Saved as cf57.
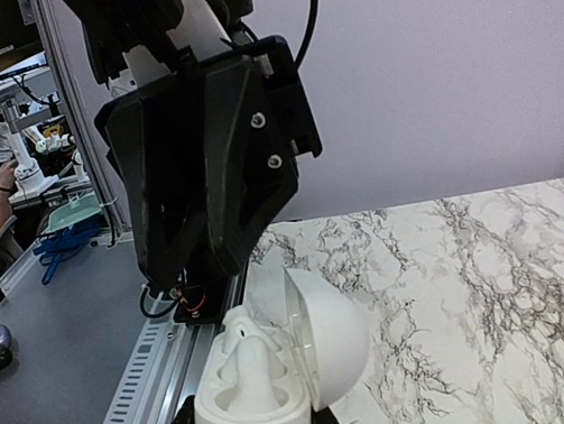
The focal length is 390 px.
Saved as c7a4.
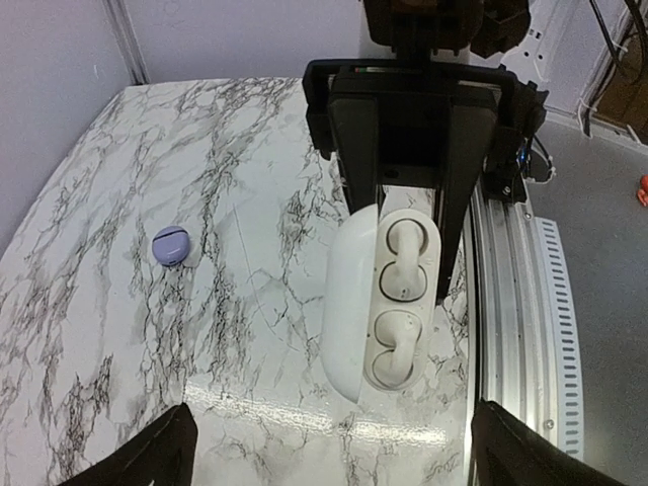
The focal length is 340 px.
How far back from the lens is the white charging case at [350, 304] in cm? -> 10.0
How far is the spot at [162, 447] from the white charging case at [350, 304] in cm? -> 6.7
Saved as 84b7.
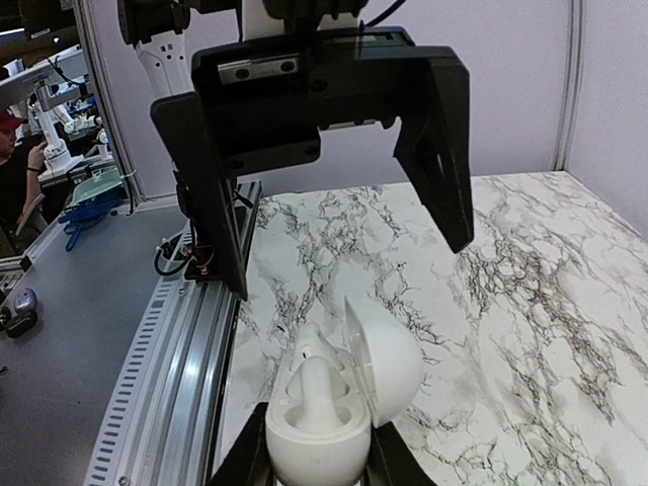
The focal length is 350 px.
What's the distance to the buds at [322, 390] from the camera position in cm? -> 7.2
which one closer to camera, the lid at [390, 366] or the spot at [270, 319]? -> lid at [390, 366]
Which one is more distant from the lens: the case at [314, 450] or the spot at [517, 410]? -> spot at [517, 410]
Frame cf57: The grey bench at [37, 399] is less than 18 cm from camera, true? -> no
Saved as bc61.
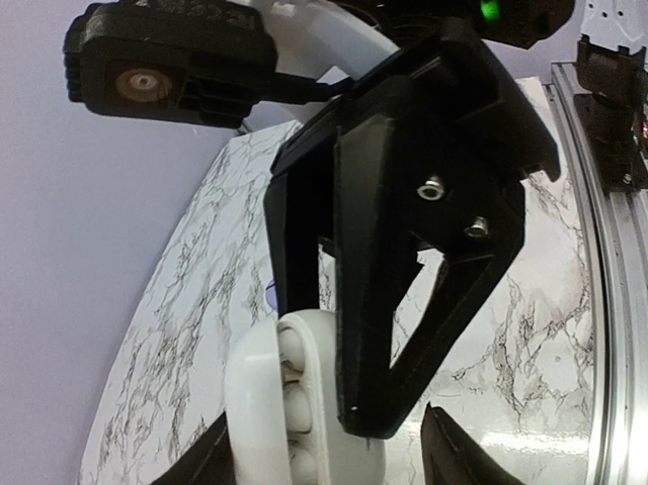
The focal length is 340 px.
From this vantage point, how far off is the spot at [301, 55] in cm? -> 9.4
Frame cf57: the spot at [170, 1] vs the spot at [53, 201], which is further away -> spot at [53, 201]
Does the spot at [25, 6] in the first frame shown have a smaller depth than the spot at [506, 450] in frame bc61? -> no
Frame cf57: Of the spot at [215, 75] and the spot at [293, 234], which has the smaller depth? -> spot at [215, 75]
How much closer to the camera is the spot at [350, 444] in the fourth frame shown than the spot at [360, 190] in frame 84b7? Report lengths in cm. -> 59.0
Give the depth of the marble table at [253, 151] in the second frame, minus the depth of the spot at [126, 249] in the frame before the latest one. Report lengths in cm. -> -9.9
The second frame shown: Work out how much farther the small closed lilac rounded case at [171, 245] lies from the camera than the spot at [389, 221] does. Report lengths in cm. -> 25.8
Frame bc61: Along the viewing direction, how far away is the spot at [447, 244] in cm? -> 9.7
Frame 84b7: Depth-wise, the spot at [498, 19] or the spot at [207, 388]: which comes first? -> spot at [207, 388]
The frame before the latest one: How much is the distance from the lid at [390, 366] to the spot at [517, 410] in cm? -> 30.2
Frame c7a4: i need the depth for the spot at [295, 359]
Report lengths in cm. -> 32.2
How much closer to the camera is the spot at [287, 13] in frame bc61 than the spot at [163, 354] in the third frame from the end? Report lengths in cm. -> 24.3
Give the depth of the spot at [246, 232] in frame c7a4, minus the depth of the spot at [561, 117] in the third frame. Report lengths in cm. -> -25.0
